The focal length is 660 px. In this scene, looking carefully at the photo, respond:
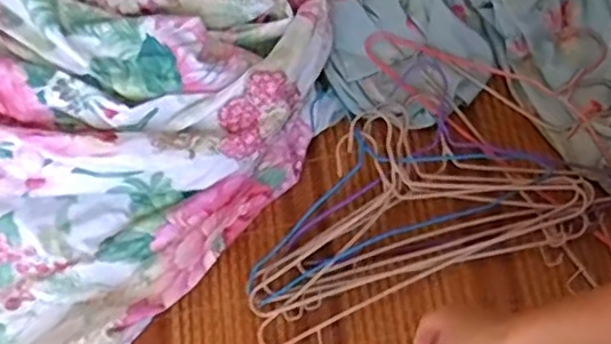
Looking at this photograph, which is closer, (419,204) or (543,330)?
(543,330)

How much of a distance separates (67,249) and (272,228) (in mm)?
229

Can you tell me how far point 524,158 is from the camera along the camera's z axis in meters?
0.781

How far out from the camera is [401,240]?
804 mm

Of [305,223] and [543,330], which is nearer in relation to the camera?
[543,330]

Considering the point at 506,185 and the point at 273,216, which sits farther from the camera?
the point at 273,216

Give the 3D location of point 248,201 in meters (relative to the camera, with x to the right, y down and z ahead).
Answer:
(-0.062, 0.035, 0.833)

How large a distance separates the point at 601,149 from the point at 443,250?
234 mm

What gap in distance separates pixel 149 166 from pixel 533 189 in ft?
1.463

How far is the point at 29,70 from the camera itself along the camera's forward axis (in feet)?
2.687

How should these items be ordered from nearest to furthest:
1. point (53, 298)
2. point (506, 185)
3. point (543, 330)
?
point (543, 330), point (506, 185), point (53, 298)

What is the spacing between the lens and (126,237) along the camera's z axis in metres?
0.853

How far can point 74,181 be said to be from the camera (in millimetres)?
804

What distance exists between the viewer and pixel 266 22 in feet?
2.746

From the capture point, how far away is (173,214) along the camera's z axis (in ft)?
2.825

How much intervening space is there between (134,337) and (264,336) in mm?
141

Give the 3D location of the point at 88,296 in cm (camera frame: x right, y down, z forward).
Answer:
(-24.0, 14.2, 86.0)

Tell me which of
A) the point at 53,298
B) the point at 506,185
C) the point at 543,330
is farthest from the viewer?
the point at 53,298

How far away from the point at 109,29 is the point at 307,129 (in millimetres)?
251

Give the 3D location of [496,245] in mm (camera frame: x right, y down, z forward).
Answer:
(227, 89, 764)

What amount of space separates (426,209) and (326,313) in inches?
6.74

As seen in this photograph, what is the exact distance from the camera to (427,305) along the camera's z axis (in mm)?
776

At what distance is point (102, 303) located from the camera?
83.9 centimetres
